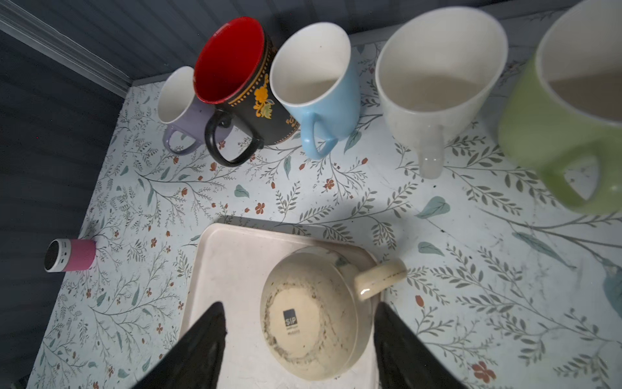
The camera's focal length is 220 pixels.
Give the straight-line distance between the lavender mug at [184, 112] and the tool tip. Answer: 30.4 centimetres.
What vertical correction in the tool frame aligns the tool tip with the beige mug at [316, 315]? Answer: Down by 5.8 centimetres.
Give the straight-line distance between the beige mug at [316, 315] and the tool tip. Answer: 7.2 centimetres.
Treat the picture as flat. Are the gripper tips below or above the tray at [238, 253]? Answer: Below.
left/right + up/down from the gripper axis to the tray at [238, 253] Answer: Left by 9.2 centimetres; down by 12.5 centimetres.
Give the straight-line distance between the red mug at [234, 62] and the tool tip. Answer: 29.6 centimetres.
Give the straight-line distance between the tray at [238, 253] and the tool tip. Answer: 23.5 centimetres.
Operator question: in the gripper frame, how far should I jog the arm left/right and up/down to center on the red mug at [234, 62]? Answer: Left by 9.1 centimetres; up by 10.0 centimetres.
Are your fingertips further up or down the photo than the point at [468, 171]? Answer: Down.
